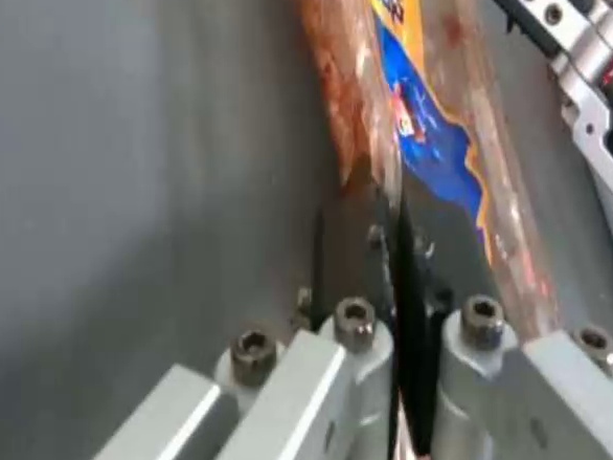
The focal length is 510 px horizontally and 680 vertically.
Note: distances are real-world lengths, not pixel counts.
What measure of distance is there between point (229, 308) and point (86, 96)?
0.171ft

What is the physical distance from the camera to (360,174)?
0.434ft

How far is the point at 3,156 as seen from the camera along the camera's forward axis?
0.358 feet

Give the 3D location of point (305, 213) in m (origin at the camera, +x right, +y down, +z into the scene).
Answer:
(0.000, -0.004, 0.163)

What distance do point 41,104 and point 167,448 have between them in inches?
2.85

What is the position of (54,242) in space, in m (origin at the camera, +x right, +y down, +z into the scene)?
(-0.052, 0.002, 0.111)

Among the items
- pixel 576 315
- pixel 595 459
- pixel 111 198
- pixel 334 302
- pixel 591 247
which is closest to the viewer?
pixel 595 459

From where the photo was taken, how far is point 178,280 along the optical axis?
12.7cm

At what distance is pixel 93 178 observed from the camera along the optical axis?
0.395 feet

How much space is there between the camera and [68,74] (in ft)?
0.406

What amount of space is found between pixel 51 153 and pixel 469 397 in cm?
9.6

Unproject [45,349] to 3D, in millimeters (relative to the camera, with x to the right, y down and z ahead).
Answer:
(-51, 17, 104)

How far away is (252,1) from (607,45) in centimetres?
12.5

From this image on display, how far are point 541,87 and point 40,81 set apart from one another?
1.156 ft

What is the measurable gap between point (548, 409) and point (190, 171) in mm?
97

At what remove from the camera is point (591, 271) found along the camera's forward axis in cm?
31.4

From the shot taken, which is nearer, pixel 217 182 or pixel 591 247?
pixel 217 182

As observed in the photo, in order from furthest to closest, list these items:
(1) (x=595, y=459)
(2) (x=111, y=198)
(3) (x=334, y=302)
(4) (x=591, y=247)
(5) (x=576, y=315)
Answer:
(4) (x=591, y=247)
(5) (x=576, y=315)
(2) (x=111, y=198)
(3) (x=334, y=302)
(1) (x=595, y=459)

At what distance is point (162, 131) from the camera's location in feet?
0.448

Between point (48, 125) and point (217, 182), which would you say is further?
point (217, 182)

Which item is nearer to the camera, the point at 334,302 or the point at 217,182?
the point at 334,302

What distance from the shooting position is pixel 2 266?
0.338 ft

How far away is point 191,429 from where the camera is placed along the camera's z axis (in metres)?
0.081
